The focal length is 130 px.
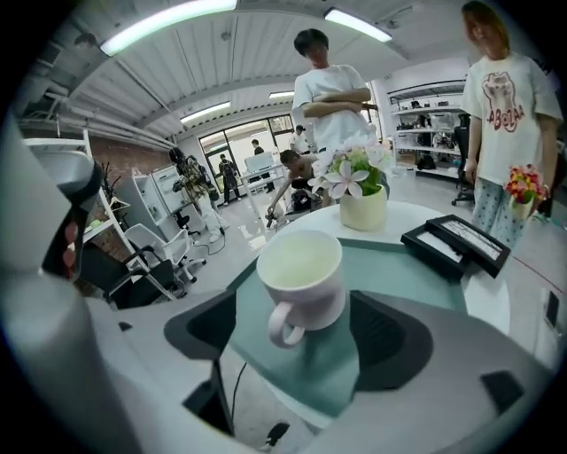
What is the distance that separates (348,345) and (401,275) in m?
0.123

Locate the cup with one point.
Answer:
(301, 277)

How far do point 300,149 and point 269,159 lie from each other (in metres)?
1.489

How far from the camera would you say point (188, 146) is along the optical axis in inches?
124.20

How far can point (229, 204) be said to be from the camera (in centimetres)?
394.4

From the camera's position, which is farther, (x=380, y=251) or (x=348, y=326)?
(x=380, y=251)

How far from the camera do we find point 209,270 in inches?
55.46

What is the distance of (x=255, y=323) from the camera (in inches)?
6.02

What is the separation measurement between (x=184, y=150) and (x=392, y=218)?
16.210 ft

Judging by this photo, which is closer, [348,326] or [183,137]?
[348,326]

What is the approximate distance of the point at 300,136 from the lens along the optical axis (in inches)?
115.99

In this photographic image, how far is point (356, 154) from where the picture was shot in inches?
8.24

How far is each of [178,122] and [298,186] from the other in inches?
141.83

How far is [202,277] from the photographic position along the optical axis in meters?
1.318

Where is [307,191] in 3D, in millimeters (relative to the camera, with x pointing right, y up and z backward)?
(296, 506, -1865)

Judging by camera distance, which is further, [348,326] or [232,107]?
[232,107]

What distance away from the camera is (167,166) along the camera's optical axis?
5.540ft

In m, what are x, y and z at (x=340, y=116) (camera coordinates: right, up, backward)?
(0.296, 0.609, -0.590)

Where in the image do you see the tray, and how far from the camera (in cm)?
(407, 265), 16.0 cm
